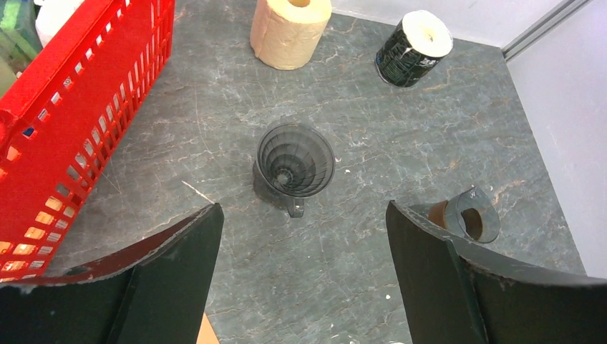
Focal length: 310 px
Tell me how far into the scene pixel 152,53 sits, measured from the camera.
38.6 cm
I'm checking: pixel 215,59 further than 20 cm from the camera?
Yes
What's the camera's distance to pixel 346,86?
58.0 cm
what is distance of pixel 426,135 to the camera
60.3 cm
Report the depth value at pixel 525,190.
64.1 cm
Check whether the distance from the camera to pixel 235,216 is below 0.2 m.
No
